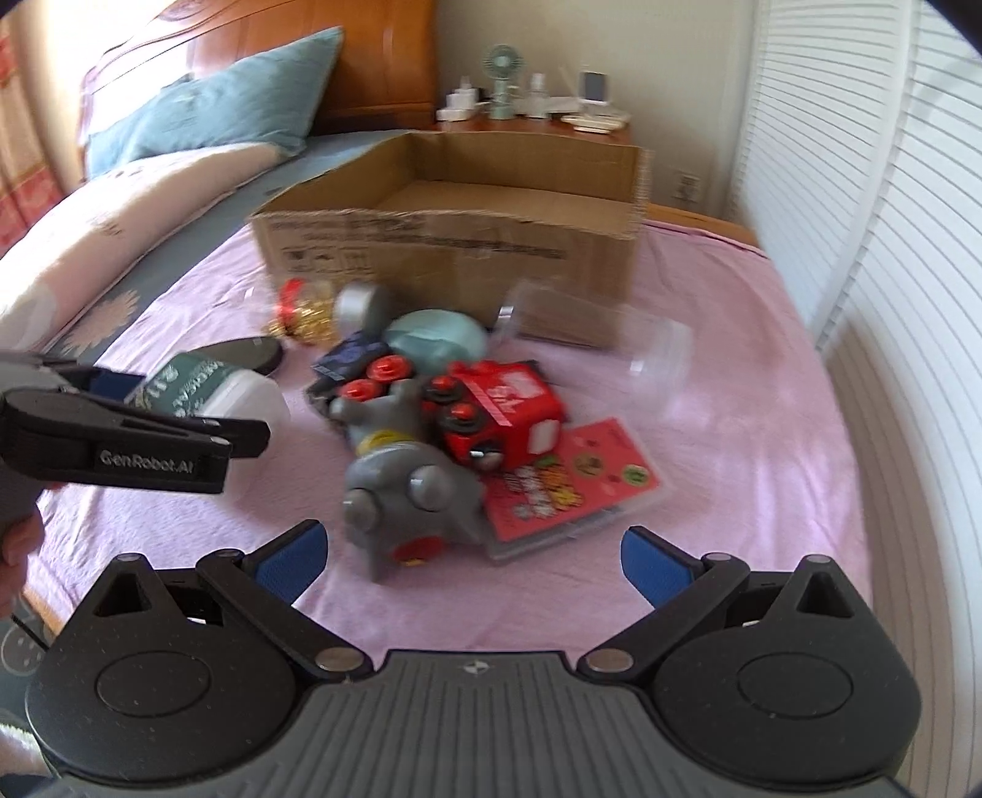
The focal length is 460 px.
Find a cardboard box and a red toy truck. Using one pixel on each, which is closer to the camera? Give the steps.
Cardboard box: at (445, 220), depth ≈ 22.5 cm
Red toy truck: at (499, 417), depth ≈ 18.3 cm
Comparison: 18.3 < 22.5
Closer to the camera: red toy truck
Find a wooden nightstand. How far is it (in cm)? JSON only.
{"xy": [479, 123], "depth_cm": 93.8}
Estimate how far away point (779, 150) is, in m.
0.703
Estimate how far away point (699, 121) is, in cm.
96.2
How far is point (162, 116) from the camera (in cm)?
83.7
